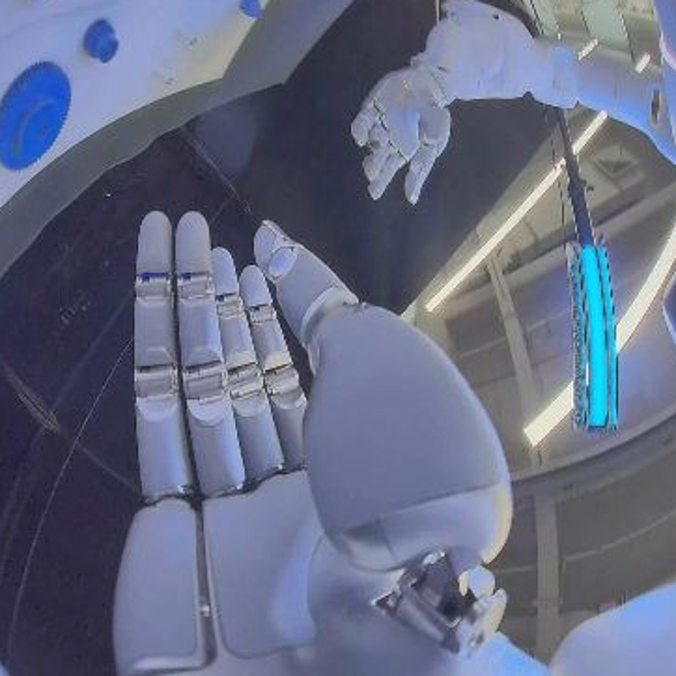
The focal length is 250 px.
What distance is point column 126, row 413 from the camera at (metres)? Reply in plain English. Measured from the camera, point column 126, row 413 is 0.566 m away.
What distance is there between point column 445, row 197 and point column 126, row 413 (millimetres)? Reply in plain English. The segment joining point column 445, row 197 and point column 126, row 413 has a length of 1509 mm.
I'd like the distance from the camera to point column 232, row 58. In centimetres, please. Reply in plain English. The range from the camera to point column 232, row 58 is 27.0 cm.
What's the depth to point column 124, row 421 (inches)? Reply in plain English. Point column 124, row 421 lies at roughly 21.9 in from the camera.
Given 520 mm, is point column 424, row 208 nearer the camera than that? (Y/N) N.
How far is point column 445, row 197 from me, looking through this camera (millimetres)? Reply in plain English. The range from the camera to point column 445, row 197 is 1144 mm.
